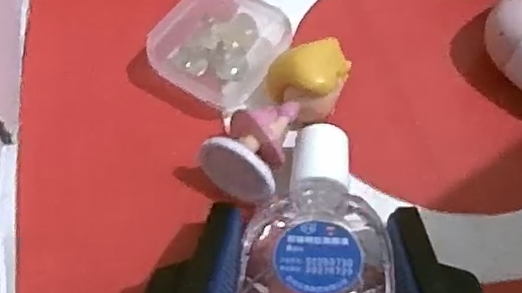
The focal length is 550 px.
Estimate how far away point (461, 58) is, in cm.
17.0
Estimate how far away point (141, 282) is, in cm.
11.7
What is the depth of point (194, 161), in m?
0.139
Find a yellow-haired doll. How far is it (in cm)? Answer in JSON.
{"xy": [309, 75], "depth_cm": 13.7}
